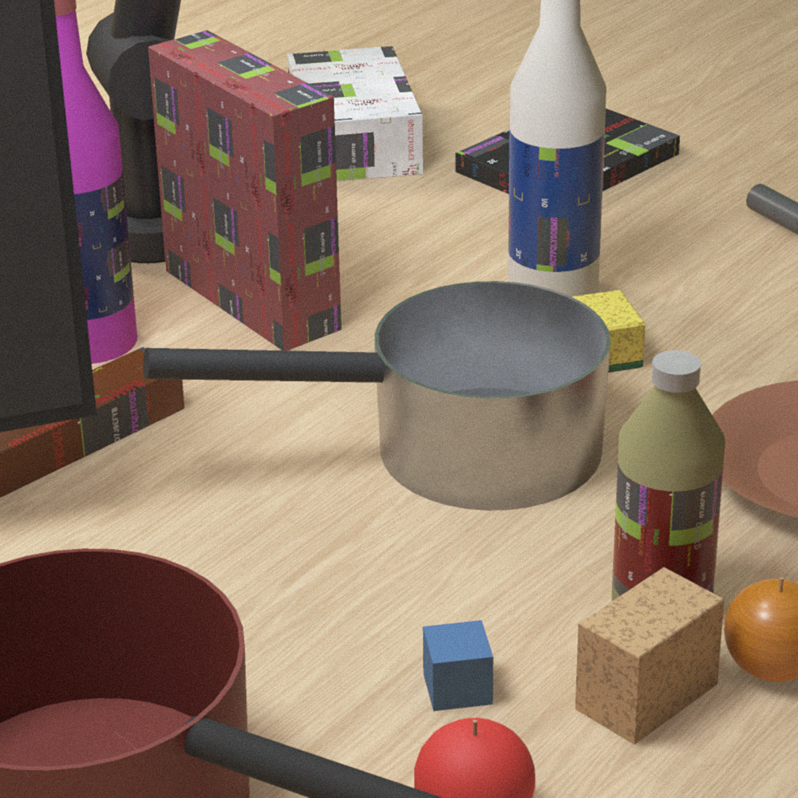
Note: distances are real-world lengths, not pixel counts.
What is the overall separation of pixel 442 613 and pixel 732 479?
0.245 m

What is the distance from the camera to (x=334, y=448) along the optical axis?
5.229 ft

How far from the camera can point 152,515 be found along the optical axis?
4.990 ft

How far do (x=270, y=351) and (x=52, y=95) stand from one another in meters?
0.257

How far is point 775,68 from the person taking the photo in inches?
86.48

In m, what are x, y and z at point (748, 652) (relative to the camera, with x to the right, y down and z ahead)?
(0.217, 0.157, 1.327)

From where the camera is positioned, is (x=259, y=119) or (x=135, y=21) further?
(x=135, y=21)

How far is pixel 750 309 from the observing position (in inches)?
69.50

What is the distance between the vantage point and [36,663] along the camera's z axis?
51.93 inches

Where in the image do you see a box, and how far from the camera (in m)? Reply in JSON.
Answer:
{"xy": [248, 187], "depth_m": 1.673}

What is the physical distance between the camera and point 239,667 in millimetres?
1190

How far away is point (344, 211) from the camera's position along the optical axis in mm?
1931

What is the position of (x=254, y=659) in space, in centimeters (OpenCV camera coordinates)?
(-9.3, 16.8, 138.0)

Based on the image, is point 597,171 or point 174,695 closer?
point 174,695

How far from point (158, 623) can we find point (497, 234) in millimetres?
690

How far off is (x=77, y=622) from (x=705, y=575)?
0.404m

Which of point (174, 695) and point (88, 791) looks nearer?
point (88, 791)

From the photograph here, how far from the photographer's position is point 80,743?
1.306m
